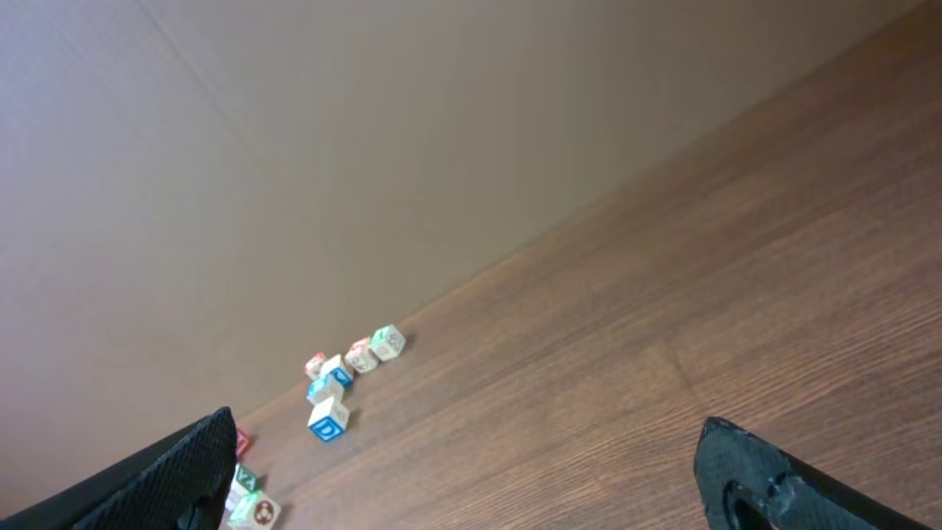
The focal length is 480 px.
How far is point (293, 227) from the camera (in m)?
0.62
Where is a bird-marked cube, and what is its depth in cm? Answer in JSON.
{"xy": [328, 414], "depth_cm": 51.6}
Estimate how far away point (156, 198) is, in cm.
59.8
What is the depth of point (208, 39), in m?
0.53
